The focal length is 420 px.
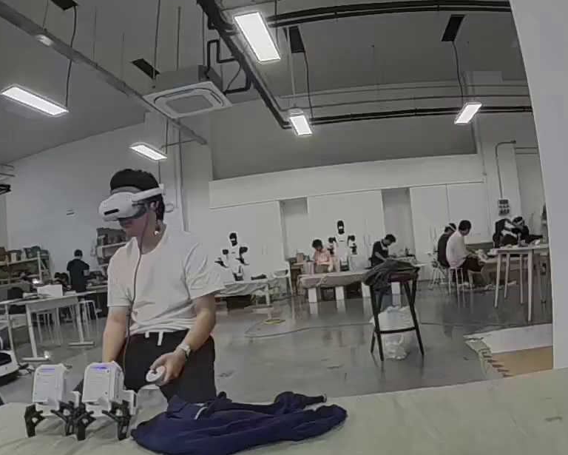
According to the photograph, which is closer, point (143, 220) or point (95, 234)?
point (143, 220)

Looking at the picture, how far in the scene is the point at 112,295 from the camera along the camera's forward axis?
1592 millimetres

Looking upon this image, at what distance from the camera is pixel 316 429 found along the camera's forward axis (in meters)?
0.834

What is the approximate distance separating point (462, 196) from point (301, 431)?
7.627m

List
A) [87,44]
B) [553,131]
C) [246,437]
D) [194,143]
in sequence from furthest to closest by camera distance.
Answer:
[194,143]
[87,44]
[553,131]
[246,437]

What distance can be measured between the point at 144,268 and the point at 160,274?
0.244 feet

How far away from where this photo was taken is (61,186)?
909.3 centimetres

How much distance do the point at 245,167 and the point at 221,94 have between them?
2.611m

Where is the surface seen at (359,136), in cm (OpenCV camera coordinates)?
(144.0, -182.3, 815.2)

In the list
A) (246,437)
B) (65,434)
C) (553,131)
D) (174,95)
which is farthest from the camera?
(174,95)

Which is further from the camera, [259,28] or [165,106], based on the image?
[165,106]

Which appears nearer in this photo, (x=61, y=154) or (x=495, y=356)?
(x=495, y=356)

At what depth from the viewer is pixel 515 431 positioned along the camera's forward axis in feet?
2.202

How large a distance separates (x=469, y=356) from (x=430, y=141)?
5946 millimetres

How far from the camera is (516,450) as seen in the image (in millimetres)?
602

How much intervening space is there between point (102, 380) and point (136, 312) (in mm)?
589

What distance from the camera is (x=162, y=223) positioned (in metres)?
1.658

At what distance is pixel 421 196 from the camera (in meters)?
7.672

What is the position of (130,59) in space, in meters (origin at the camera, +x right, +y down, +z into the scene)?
(-2.976, -3.229, 7.452)

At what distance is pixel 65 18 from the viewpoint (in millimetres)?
5940

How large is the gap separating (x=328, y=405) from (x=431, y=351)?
2566 mm

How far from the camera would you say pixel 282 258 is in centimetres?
791.3

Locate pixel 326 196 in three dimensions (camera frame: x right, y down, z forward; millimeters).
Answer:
(792, -595, 7945)
